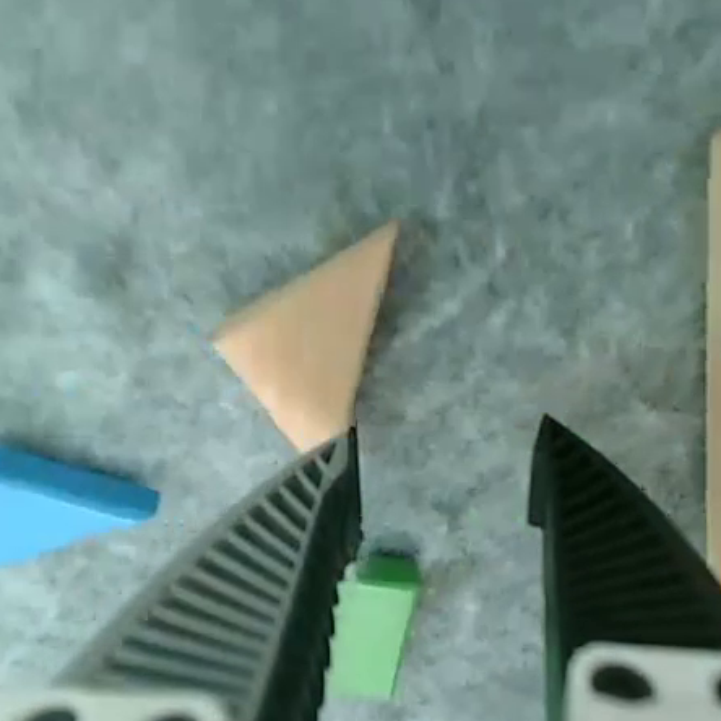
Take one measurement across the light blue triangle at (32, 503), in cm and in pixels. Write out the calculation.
True size ≈ 1.9 cm
Endpoints: (18, 451), (46, 551)
Size in pixels = √((46 − 18)² + (551 − 451)²) = 104 px
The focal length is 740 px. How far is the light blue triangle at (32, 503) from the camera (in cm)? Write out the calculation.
Depth = focal length × true size ÷ size in pixels = 740 × 1.9 ÷ 104 = 13.5 cm
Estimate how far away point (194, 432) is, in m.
0.133
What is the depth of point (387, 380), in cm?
12.9
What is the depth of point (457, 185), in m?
0.112
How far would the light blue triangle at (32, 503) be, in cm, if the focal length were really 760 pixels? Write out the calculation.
Depth = focal length × true size ÷ size in pixels = 760 × 1.9 ÷ 104 = 13.9 cm
